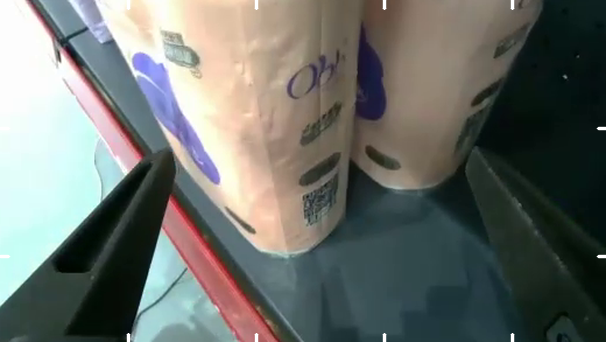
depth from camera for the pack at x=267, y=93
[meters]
0.141 meters.
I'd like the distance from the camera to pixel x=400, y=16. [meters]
0.176 meters.
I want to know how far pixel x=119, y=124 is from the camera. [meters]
0.346 meters.
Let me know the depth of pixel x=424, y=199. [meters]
0.280 meters.
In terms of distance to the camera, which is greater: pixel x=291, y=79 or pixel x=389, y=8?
Pixel x=389, y=8.
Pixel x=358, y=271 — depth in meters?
0.260 meters.
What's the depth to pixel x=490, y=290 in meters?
0.247 meters.
